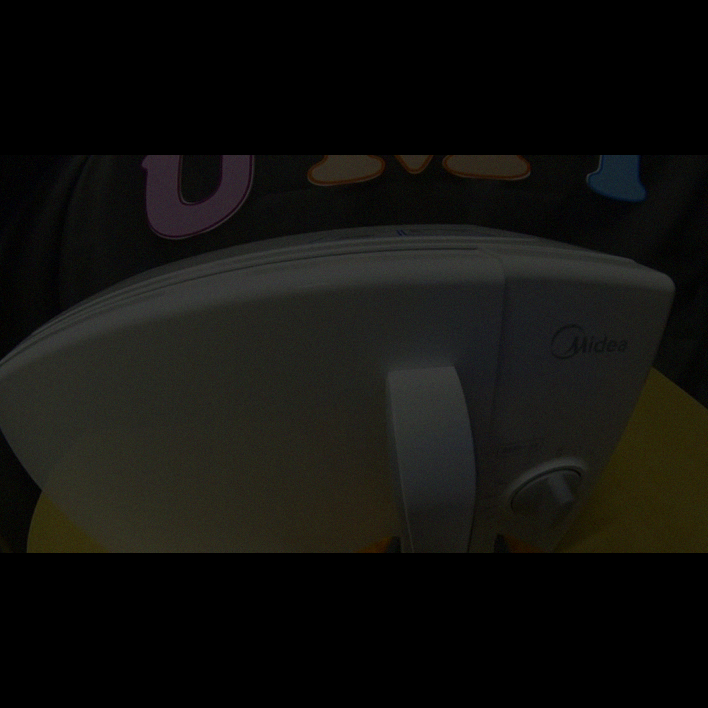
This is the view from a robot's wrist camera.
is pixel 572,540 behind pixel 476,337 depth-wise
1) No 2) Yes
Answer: 2)
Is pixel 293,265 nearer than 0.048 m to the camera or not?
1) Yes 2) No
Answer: 2)
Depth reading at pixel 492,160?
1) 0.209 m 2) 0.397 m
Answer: 2)
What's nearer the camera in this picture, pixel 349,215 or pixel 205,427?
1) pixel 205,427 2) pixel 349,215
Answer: 1)
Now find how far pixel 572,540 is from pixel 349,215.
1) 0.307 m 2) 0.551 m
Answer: 2)
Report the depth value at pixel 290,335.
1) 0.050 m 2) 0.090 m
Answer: 2)
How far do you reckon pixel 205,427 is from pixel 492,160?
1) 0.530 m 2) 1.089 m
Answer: 1)
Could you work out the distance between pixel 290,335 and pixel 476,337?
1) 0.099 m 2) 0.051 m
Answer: 2)
